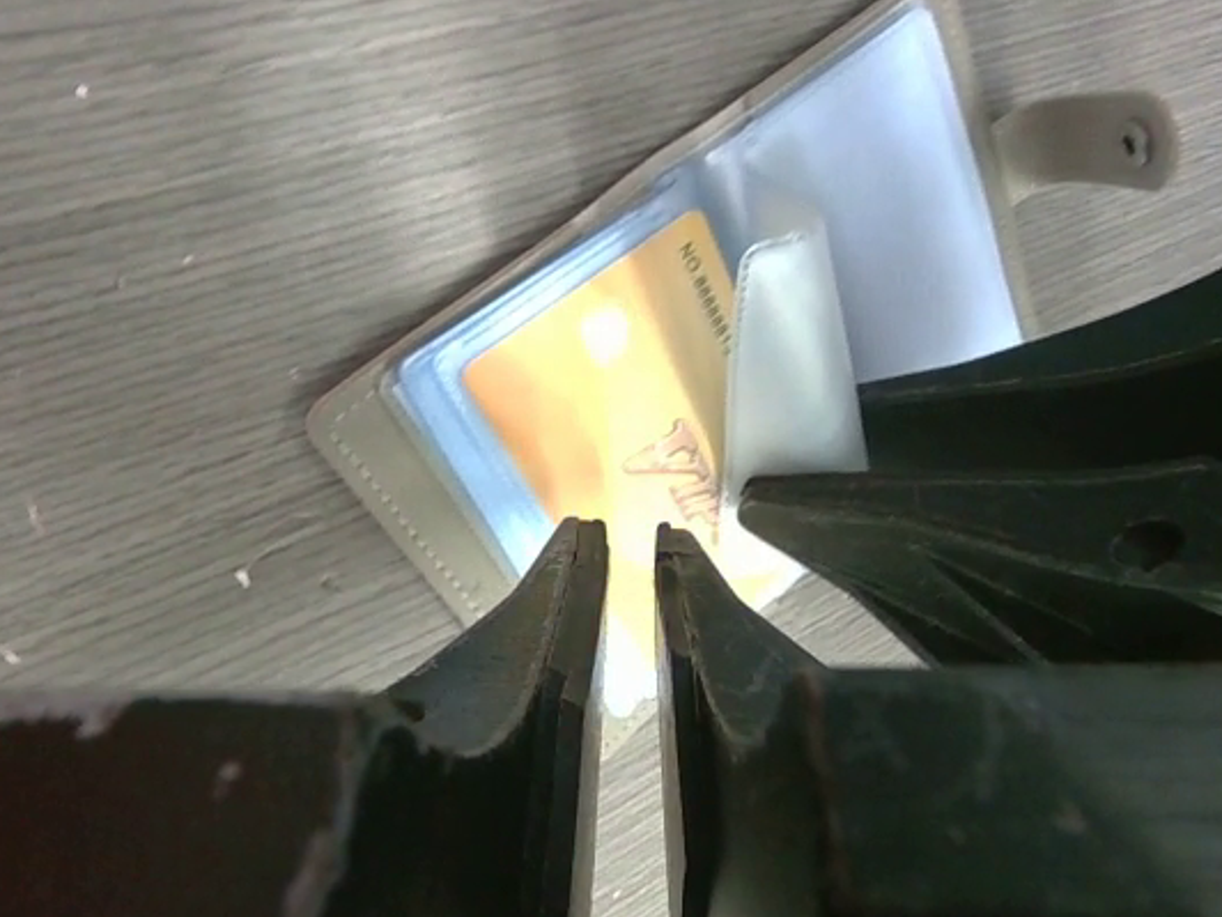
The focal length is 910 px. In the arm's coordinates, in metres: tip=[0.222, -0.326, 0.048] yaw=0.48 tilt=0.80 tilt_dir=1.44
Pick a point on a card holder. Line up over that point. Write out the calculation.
Card holder: pixel (853, 191)
Spot straight below the gripper: (557, 503)
Gap right in the picture ≈ 0.073 m
Gap up in the picture ≈ 0.058 m
Picture right, in the arm's axes = (cos(yaw), sin(yaw)) = (cos(0.48), sin(0.48)) = (0.887, 0.462)
Picture up, in the arm's axes = (-sin(yaw), cos(yaw)) = (-0.462, 0.887)
Move = gap right × picture right + gap up × picture up = 0.073 × (0.887, 0.462) + 0.058 × (-0.462, 0.887) = (0.038, 0.085) m
Goal = tip + move = (0.222, -0.326) + (0.038, 0.085) = (0.260, -0.241) m
Distance to move = √(0.038² + 0.085²) = 0.093 m
Lined up to begin with (within 0.02 m)? 0.093 ≥ 0.02, so no
